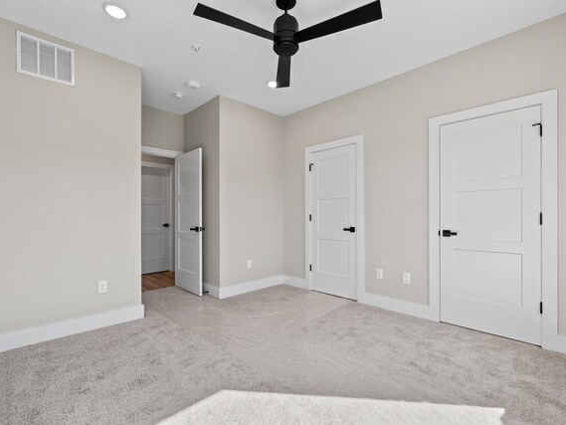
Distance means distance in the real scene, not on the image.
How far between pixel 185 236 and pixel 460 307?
355cm

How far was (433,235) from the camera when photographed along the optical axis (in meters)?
3.06

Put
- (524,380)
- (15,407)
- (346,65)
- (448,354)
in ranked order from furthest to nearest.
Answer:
1. (346,65)
2. (448,354)
3. (524,380)
4. (15,407)

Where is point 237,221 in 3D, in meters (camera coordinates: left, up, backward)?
(0.66, -0.13, -4.07)

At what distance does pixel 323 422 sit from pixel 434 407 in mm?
673

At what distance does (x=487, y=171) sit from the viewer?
2734mm

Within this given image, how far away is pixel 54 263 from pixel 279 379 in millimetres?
2245

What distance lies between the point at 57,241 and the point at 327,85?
11.0ft

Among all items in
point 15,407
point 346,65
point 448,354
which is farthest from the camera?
point 346,65

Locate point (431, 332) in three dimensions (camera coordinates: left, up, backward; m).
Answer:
(-1.40, -1.14, -2.73)

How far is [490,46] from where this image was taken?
270 cm

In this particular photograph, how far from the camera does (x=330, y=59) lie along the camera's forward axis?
2962 mm

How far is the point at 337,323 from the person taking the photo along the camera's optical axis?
9.71 feet

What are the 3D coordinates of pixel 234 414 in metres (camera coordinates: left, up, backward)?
(0.27, -1.12, -1.58)

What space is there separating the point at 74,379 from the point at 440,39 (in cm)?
402

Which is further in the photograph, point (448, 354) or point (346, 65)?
point (346, 65)

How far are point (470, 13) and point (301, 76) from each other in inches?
63.8

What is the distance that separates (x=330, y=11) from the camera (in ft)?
7.48

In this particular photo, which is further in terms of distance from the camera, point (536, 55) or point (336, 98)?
point (336, 98)

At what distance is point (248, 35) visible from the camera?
8.44 ft

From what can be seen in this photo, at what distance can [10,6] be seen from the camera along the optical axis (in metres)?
2.20

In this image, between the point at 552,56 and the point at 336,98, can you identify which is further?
the point at 336,98

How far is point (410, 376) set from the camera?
199cm
